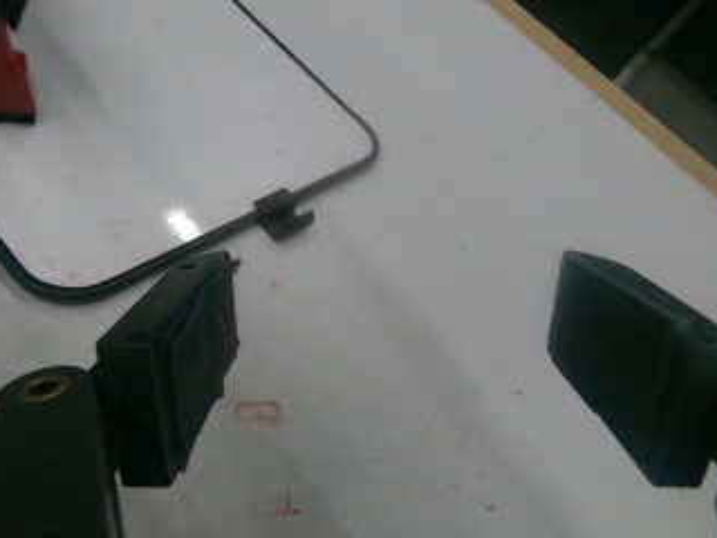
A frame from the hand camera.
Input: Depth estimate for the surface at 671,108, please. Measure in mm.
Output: 1415 millimetres from the camera.
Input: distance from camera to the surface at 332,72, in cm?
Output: Depth: 26.1 centimetres.
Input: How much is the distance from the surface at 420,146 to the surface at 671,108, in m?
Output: They're about 1.512 metres apart.
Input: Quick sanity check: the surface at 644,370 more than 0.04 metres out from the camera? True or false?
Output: True.
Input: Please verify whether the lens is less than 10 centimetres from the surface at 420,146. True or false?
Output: False.
